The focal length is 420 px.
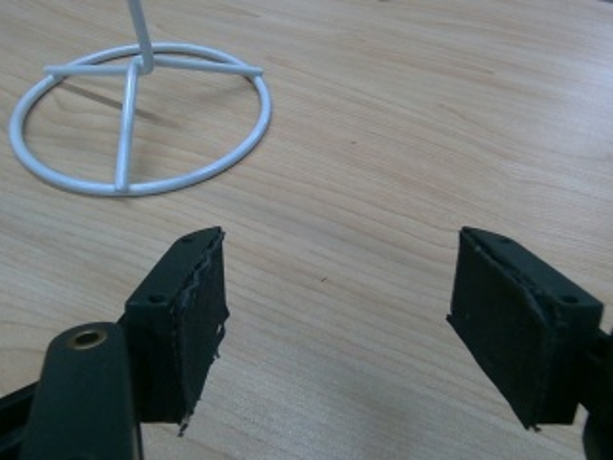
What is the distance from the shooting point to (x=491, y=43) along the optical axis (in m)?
0.305

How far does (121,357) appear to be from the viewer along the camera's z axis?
0.060m

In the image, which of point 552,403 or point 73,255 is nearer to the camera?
point 552,403

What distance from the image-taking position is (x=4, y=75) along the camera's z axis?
0.246 metres

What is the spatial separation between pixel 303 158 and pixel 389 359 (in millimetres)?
109

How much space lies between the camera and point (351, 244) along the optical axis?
17.7cm

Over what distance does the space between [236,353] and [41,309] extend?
7.4 cm

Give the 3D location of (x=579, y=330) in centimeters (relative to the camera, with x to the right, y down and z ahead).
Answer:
(4.4, 1.6, 6.7)

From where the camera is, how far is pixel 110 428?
0.048m

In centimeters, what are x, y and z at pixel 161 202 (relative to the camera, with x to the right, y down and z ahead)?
(-6.5, -1.2, 18.6)

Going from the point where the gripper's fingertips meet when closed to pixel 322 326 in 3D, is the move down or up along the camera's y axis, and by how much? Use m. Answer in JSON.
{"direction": "down", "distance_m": 0.029}

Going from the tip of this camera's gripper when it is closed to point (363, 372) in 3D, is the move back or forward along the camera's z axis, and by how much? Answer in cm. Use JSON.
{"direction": "forward", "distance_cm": 2.9}

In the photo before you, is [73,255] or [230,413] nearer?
[230,413]

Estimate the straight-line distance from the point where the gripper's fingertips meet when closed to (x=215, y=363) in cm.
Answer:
6.2

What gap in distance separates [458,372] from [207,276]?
100 mm

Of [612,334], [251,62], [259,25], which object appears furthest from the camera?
[259,25]

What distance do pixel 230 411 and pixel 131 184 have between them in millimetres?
110

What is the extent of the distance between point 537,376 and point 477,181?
0.152 metres

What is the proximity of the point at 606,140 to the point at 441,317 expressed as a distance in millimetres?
165

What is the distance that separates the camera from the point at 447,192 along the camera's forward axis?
20.0 centimetres

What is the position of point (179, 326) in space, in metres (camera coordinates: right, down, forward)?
(-0.021, 0.016, 0.068)

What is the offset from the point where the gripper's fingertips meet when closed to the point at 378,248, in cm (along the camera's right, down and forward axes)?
(2.2, 0.1, 6.4)

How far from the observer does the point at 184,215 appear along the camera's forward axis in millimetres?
182

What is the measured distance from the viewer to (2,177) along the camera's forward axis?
19.2cm

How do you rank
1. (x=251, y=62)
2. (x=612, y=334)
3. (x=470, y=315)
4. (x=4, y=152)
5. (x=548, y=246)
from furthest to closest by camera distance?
(x=251, y=62), (x=4, y=152), (x=548, y=246), (x=470, y=315), (x=612, y=334)

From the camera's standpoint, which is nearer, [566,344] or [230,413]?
[566,344]

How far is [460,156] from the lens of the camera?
218 millimetres
